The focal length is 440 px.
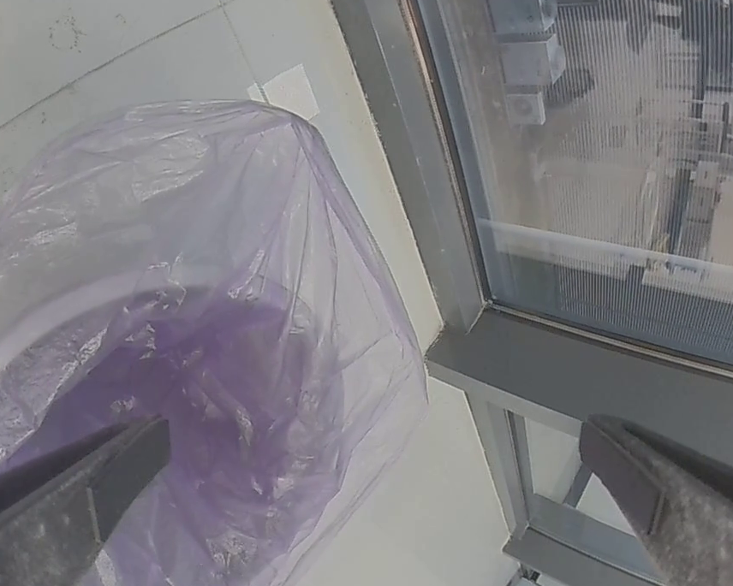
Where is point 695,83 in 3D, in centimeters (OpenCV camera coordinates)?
(36.0, -21.0, 37.8)

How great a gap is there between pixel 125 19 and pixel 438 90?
0.432m

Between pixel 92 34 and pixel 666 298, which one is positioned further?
pixel 666 298

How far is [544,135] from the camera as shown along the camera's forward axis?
1.819ft

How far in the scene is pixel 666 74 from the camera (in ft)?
1.288

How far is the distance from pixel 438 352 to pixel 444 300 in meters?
0.099

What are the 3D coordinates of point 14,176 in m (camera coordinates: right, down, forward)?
(-0.288, -0.083, 0.295)

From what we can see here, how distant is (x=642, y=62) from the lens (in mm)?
401

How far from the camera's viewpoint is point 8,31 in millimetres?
250

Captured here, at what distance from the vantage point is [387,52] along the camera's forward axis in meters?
0.519

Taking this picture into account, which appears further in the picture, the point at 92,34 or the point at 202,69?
the point at 202,69

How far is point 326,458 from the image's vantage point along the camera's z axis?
283mm

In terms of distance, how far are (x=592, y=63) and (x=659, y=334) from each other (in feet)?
1.472

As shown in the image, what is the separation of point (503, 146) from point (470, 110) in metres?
0.071

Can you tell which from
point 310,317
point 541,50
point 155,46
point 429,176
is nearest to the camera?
point 310,317

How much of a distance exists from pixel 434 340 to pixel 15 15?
811 mm

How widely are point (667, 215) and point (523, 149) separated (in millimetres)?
217

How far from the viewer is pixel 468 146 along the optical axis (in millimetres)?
648

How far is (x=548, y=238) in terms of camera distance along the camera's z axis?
678mm

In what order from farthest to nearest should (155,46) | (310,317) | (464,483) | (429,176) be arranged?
1. (464,483)
2. (429,176)
3. (155,46)
4. (310,317)

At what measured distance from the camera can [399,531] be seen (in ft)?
3.274

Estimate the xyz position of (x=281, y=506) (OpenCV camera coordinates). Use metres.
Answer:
(-0.053, 0.139, 0.277)

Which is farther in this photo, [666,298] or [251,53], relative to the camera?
[666,298]
